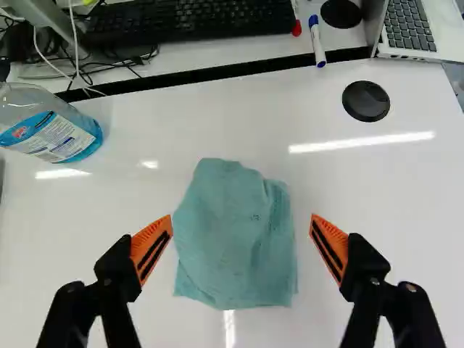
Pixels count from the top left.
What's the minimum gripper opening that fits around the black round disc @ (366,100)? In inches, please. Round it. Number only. 4
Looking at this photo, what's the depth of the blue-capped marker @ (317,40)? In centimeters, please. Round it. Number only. 34
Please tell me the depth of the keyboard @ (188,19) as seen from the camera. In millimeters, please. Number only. 348
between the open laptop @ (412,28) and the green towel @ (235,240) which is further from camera open laptop
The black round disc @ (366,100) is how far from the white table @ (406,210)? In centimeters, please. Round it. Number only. 21
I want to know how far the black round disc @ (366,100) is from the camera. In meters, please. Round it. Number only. 0.33
